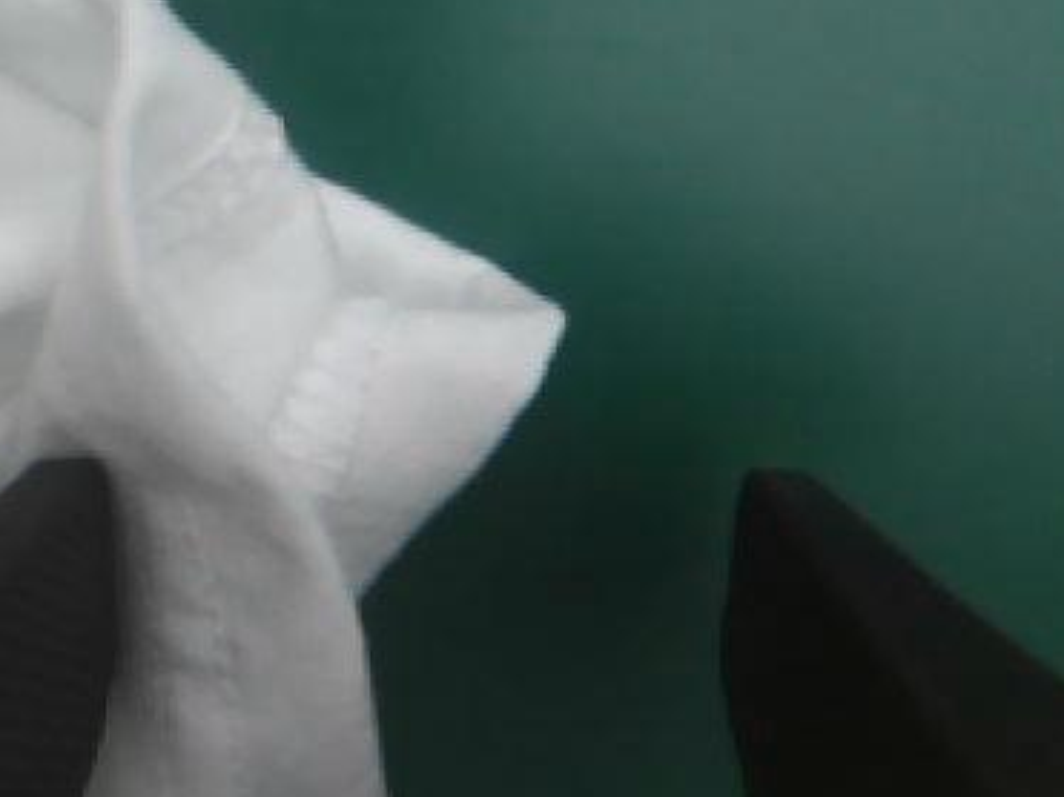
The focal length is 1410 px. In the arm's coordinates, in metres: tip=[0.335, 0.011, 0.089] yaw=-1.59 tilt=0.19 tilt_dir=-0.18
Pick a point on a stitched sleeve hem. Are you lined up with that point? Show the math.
Stitched sleeve hem: pixel (311, 391)
Spot straight below the gripper: (417, 509)
Offset right in the picture ≈ -0.009 m
Offset up in the picture ≈ 0.016 m
Picture right, in the arm's axes = (cos(yaw), sin(yaw)) = (cos(-1.59), sin(-1.59)) = (-0.019, -1.000)
Picture up, in the arm's axes = (-sin(yaw), cos(yaw)) = (1.000, -0.019)
Move = offset right × picture right + offset up × picture up = -0.009 × (-0.019, -1.000) + 0.016 × (1.000, -0.019) = (0.016, 0.009) m
New position = tip + move = (0.335, 0.011) + (0.016, 0.009) = (0.351, 0.020) m
Length of the move = √(0.016² + 0.009²) = 0.018 m
Lined up (within 0.02 m)? 0.018 < 0.02, so yes
